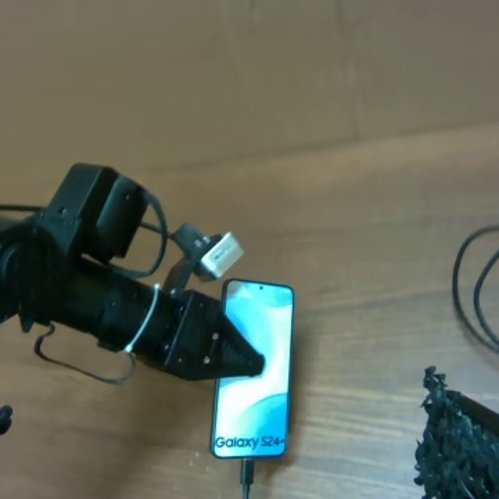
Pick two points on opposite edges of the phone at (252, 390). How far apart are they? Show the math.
Actual size ≈ 16.2 cm
Edges: (248, 457), (260, 281)
Size in pixels = sqrt((260 - 248)^2 + (457 - 281)^2) = 176 px
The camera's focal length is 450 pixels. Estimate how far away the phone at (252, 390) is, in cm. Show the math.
Depth = focal length * actual size / size in pixels = 450 * 16.2 / 176 = 41.4 cm
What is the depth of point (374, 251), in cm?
55.2
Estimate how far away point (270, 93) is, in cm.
64.2
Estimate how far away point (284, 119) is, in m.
0.67
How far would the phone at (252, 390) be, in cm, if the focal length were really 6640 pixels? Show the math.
Depth = focal length * actual size / size in pixels = 6640 * 16.2 / 176 = 611.2 cm
